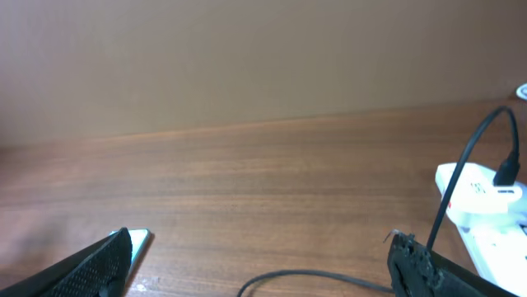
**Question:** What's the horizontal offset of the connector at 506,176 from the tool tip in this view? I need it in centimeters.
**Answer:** right: 23.3

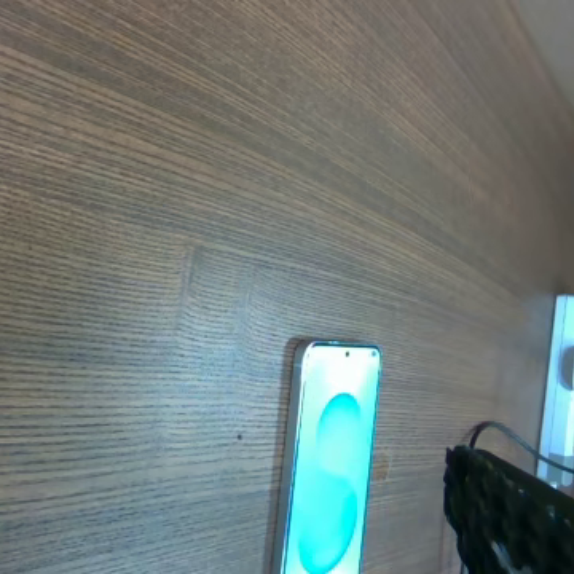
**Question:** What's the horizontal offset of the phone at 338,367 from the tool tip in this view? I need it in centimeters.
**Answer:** right: 6.4

